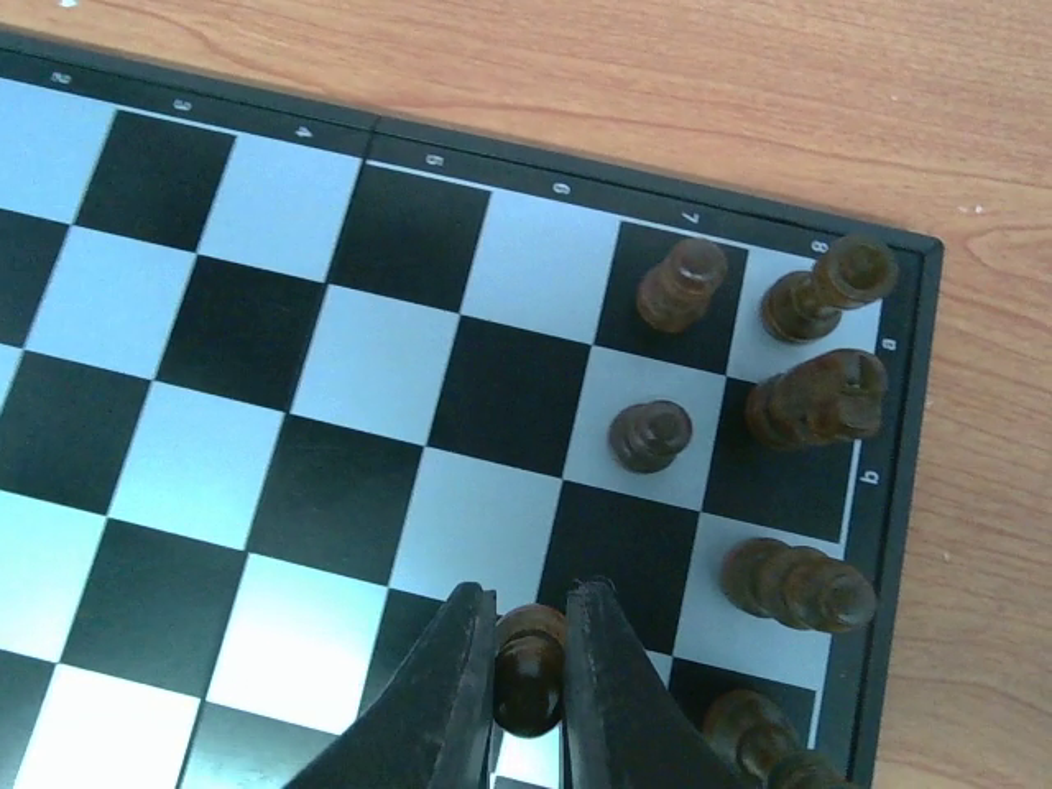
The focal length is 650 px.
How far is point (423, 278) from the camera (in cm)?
15.1
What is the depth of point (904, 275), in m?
0.15
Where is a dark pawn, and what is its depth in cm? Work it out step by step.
Pixel: (531, 632)
Edges: (526, 737), (532, 606)
Size in pixels = sqrt((532 - 526)^2 + (737 - 606)^2) = 131 px
Real size ≈ 1.8 cm
Depth = focal length * real size / size in pixels = 650 * 1.8 / 131 = 8.9 cm
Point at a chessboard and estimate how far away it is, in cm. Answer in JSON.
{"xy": [326, 349], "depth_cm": 14.8}
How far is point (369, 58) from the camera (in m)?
0.18
